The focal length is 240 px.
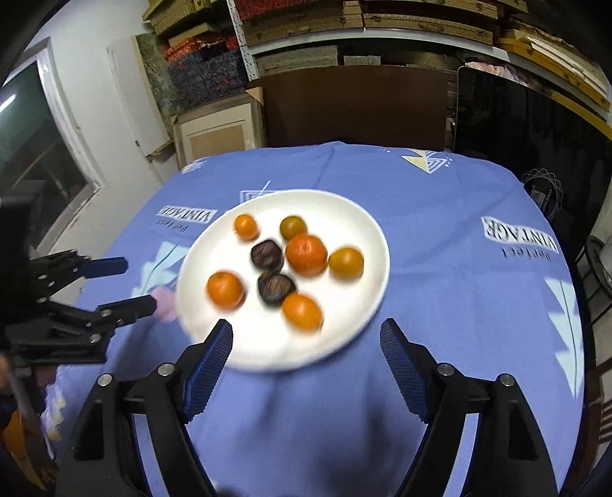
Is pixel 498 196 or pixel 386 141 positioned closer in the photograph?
pixel 498 196

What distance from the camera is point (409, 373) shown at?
77mm

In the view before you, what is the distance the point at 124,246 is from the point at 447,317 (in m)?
0.588

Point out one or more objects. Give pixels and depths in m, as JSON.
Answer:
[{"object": "plate", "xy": [367, 298], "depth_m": 0.221}]

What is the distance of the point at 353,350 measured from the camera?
21.3 cm

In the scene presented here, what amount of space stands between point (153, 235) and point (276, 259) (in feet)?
0.988

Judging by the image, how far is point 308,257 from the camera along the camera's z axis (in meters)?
0.248

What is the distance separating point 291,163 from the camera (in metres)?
0.464

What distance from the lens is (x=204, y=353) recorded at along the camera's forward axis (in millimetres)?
80

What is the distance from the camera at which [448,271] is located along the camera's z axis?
239mm

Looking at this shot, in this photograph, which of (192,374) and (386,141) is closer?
(192,374)

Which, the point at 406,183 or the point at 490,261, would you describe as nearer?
the point at 490,261

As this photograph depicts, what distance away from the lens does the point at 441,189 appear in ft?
1.089

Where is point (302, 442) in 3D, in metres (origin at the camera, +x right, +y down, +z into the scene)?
(-0.005, 0.162, 0.164)

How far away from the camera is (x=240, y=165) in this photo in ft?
1.668

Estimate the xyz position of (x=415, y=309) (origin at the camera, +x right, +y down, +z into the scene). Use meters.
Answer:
(0.113, 0.051, 0.224)

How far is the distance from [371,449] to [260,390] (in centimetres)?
12.0
